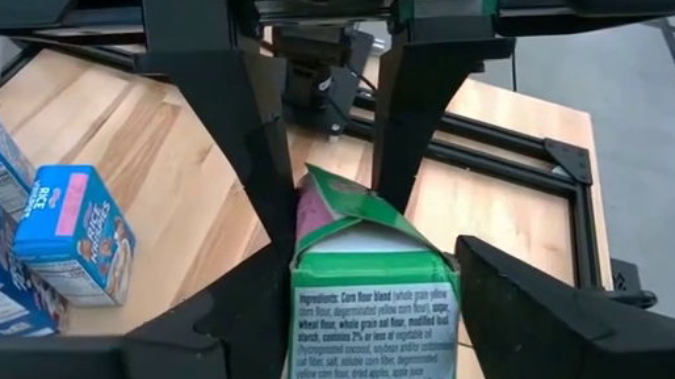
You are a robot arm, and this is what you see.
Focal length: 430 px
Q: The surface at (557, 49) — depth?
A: 2.181 metres.
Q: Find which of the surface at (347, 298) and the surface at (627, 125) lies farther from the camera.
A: The surface at (627, 125).
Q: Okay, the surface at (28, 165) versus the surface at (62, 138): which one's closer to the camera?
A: The surface at (28, 165).
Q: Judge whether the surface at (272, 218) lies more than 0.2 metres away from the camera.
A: No.
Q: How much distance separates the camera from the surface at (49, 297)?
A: 0.354 metres.
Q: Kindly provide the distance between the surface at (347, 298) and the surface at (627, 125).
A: 2.270 metres.
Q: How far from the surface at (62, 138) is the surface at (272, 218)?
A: 0.472 metres.
